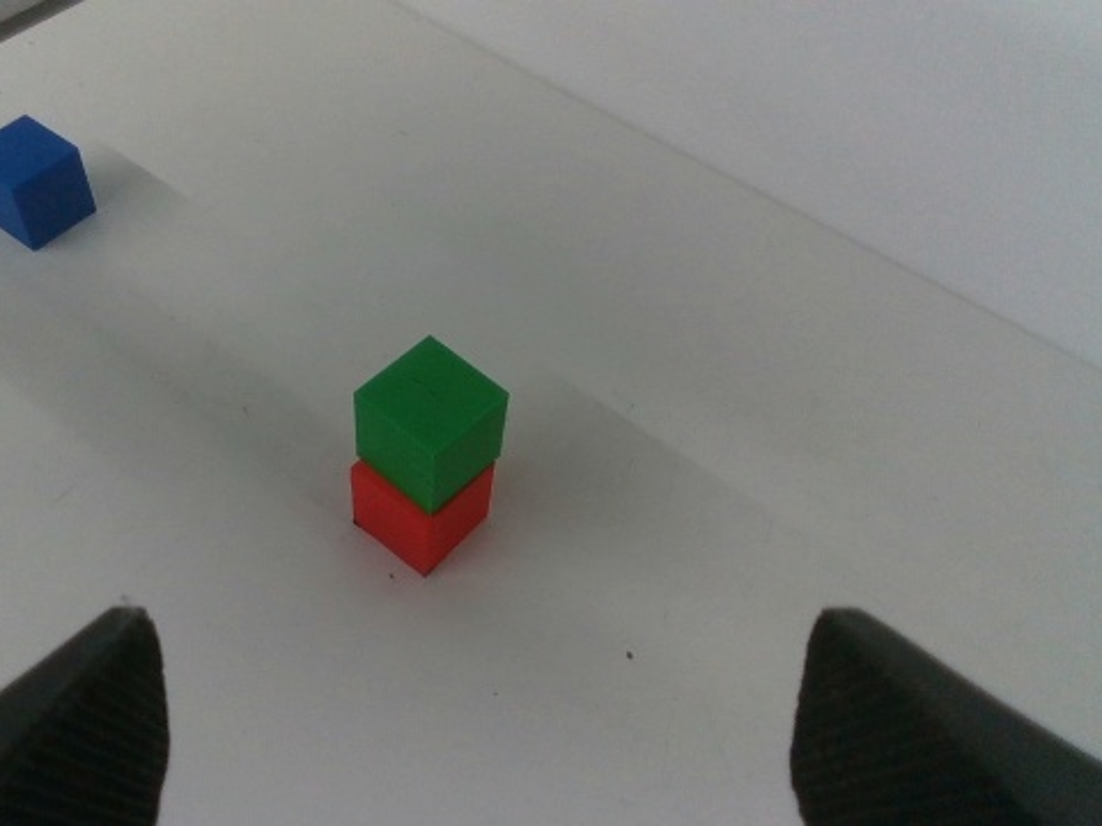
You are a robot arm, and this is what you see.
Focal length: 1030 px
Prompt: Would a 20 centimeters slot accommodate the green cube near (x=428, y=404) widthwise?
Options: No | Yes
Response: Yes

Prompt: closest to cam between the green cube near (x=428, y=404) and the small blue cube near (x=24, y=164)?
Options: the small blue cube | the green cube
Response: the green cube

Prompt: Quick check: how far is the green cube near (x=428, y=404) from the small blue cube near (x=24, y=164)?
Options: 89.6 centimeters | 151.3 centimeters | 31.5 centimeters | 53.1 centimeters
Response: 31.5 centimeters

